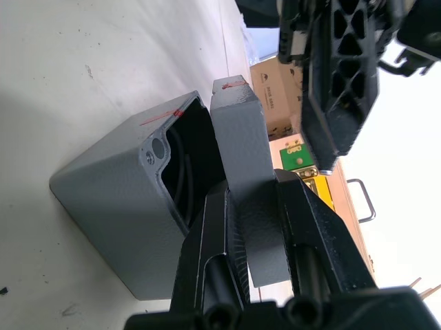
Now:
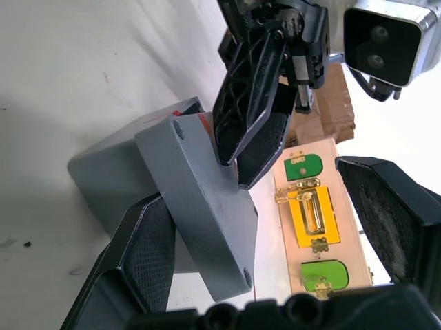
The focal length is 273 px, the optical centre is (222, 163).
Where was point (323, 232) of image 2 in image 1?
hidden
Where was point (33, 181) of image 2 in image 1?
[7, 209]
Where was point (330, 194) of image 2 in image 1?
[328, 184]
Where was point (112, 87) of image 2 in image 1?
[98, 84]
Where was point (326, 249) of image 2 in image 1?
hidden
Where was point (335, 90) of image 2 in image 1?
hidden
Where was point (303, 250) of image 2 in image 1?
hidden
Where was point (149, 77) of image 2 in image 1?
[139, 70]
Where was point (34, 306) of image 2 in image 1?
out of view
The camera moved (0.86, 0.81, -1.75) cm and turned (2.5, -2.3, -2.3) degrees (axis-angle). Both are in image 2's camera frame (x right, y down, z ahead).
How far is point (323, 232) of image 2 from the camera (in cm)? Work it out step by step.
In image 1: hidden, so can't triangulate
Depth by eye ≈ 41.2 cm
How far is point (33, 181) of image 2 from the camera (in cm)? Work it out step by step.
In image 1: (7, 209)
Lens distortion: small
With the camera's turn undone = (7, 209) rotated by (-2.5, 2.3, 2.3) degrees = (21, 211)
Disparity in y = 211 − 181 = 30 px
Pixels from centre = 211 − 163 = 48 px
Depth = (focal length × move down − pixels from centre × move ahead) / disparity = (273 × 0.81 − 48 × (-1.75)) / 30 = (221.13 − (-84)) / 30 = 305.13 / 30 = 10.2 cm
